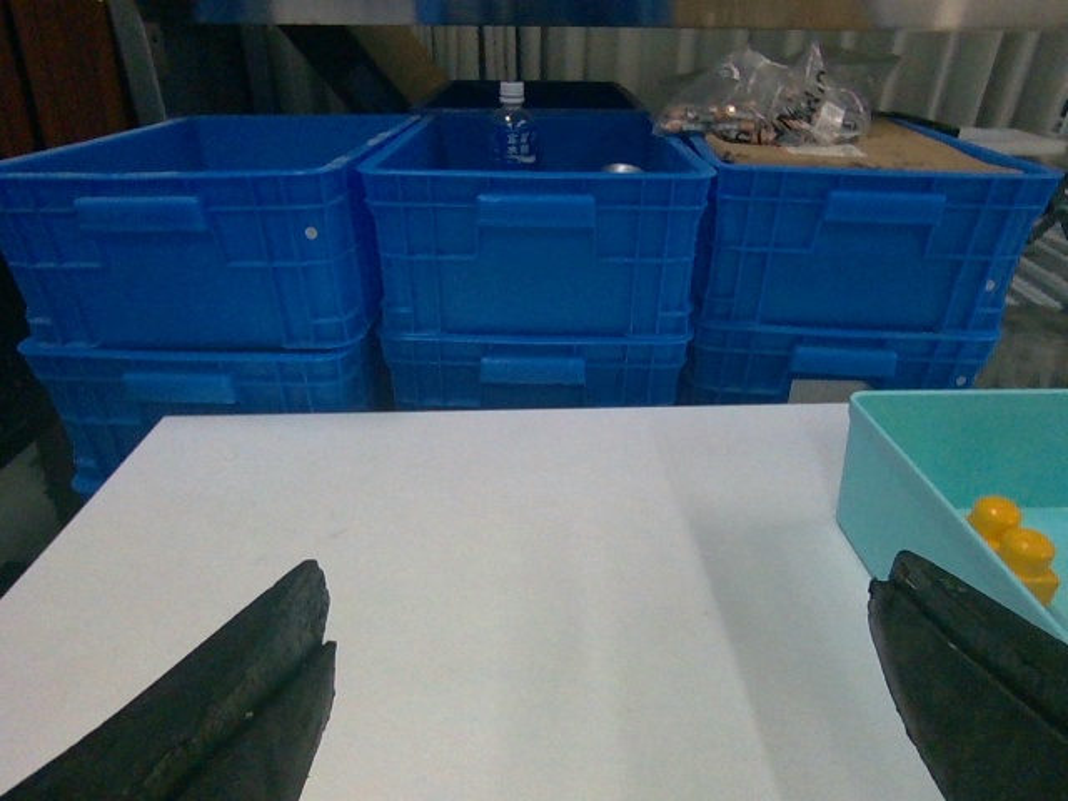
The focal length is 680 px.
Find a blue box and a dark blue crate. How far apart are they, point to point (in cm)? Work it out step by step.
Blue box: at (569, 249), depth ≈ 60.8 cm
Dark blue crate: at (454, 371), depth ≈ 67.3 cm
Offset across the image ≈ 15.4 cm
Depth offset = 67.3 - 60.8 = 6.5 cm
Total distance = √(offset across the image² + depth offset²) = √(15.4² + 6.5²) = 16.7 cm
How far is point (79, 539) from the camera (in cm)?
47.5
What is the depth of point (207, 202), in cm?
54.2
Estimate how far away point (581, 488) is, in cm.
53.1
